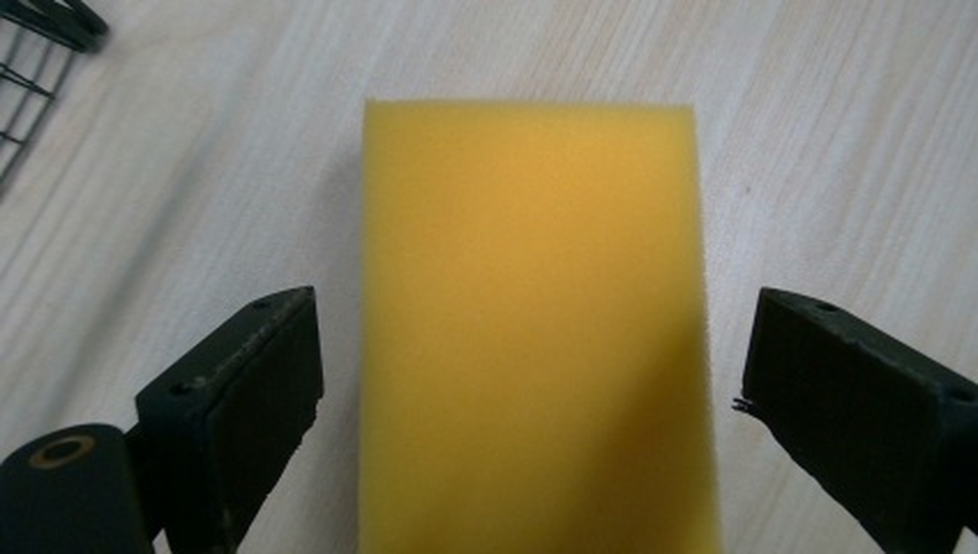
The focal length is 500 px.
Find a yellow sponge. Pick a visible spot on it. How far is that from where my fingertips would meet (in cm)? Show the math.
Where the fingertips would meet: at (531, 310), depth ≈ 11.4 cm
Yellow sponge: at (538, 451), depth ≈ 9.5 cm
Ahead = object depth - fingertip depth = 9.5 - 11.4 = -1.9 cm
Right of the fingertips ≈ 0.0 cm
Down from the fingertips ≈ 2.5 cm
Total distance = sqrt(ahead^2 + right^2 + down^2) = sqrt((-1.9)^2 + 0.0^2 + 2.5^2) = 3.1 cm
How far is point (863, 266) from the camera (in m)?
0.137
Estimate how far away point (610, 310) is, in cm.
9.8
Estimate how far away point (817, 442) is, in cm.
7.8
